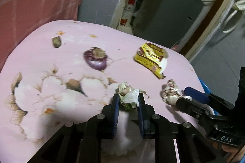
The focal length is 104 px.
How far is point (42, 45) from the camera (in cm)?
13.3
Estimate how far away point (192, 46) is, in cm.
79.7
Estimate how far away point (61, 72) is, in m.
0.122
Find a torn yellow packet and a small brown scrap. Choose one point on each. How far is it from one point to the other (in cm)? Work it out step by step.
Torn yellow packet: pixel (151, 59), depth ≈ 19.7 cm
Small brown scrap: pixel (56, 41), depth ≈ 14.1 cm
Gap across the image ≈ 16.7 cm
Depth gap = 19.7 - 14.1 = 5.6 cm
Distance = √(gap across the image² + depth gap²) = √(16.7² + 5.6²) = 17.6 cm
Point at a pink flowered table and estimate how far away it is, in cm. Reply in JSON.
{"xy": [42, 51], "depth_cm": 12.7}
